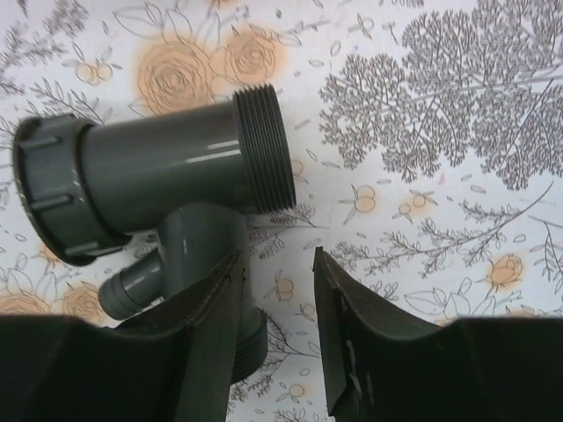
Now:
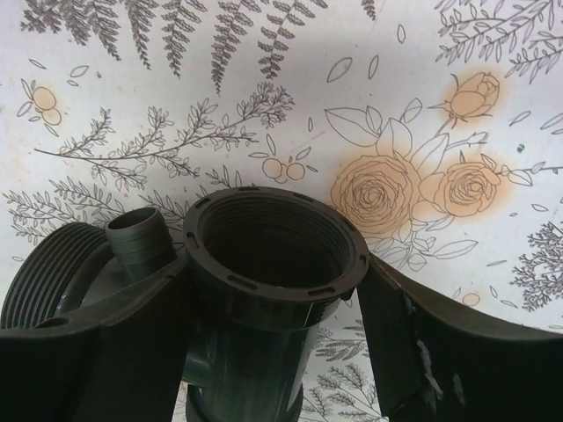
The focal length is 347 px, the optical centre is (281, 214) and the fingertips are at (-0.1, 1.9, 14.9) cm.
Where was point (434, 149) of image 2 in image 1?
[210, 28]
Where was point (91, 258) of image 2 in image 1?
out of view
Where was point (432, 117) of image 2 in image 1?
[199, 1]
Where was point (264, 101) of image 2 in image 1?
[63, 15]
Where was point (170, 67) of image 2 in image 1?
out of view
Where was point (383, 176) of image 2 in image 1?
[177, 60]
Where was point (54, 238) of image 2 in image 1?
out of view
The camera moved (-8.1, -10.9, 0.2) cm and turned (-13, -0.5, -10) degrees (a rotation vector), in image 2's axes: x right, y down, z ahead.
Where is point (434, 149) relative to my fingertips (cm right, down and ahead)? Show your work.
Match in image 1: (210, 28)
Lens distortion: small
Without the rotation = (210, 28) rotated by (13, 0.5, 10) degrees = (248, -101)
Disparity in y = -101 - 149 = -250 px
Pixels from centre = -101 - 214 = -315 px
Depth = (focal length × move down - pixels from centre × move ahead) / disparity = (347 × (-10.9) - (-315) × 0.2) / (-250) = (-3782.3 - (-63)) / (-250) = -3719.3 / (-250) = 14.9 cm
Right of the camera = (x - centre x) × depth / focal length = (434 - 281) × 14.9 / 347 = 6.6 cm
Down from the camera = (y - centre y) × depth / focal length = (149 - 214) × 14.9 / 347 = -2.8 cm
From the fingertips = (right, down, depth) - fingertips = (6.6, -2.8, 14.9) - (-0.1, 1.9, 14.9) = (6.7, -4.7, 0.0) cm
If I closed now, would that point be between the fingertips? no
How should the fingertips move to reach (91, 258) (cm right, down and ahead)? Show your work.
Match in image 1: out of view, so can't triangulate
Estimated depth ≈ 13.9 cm
Right of the camera = (x - centre x) × depth / focal length = (91 - 281) × 13.9 / 347 = -7.6 cm
Down from the camera = (y - centre y) × depth / focal length = (258 - 214) × 13.9 / 347 = 1.8 cm
From the fingertips = (right, down, depth) - fingertips = (-7.6, 1.8, 13.9) - (-0.1, 1.9, 14.9) = (-7.5, -0.1, -1.0) cm
If I closed now, would that point be between the fingertips? no
